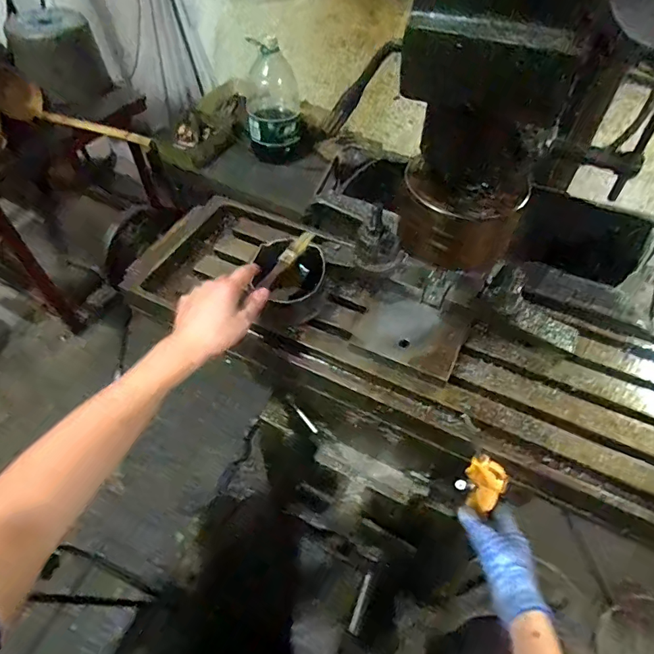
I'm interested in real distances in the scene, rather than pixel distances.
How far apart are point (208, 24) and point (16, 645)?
2.185 meters

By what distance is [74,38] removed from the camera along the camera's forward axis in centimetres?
135.7

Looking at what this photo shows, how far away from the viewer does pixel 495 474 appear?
0.499 metres

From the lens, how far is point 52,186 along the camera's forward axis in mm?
1694

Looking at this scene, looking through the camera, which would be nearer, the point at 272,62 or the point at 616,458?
the point at 616,458

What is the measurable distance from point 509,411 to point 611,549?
99.5cm

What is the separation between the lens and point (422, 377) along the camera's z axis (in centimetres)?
54.5

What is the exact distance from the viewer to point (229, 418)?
1519 millimetres

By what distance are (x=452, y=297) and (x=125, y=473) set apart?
121.4 cm

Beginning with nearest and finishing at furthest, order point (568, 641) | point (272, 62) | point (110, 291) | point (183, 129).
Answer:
point (568, 641) → point (272, 62) → point (183, 129) → point (110, 291)

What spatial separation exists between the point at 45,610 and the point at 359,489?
37.66 inches

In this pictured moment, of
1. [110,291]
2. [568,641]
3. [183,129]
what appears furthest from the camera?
[110,291]

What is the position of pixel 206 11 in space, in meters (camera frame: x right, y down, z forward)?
(-0.493, -1.295, 1.846)

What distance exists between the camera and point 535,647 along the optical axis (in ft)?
1.331

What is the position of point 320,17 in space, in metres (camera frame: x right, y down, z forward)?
(-0.024, -1.174, 1.705)

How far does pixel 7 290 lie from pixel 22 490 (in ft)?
5.761

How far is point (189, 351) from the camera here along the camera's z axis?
45.0cm

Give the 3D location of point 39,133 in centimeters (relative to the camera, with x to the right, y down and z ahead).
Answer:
(-89.1, -59.9, 139.5)

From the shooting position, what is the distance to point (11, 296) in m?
1.762

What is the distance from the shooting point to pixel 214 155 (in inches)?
67.46

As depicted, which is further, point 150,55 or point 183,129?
point 150,55

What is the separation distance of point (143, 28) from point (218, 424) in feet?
5.631
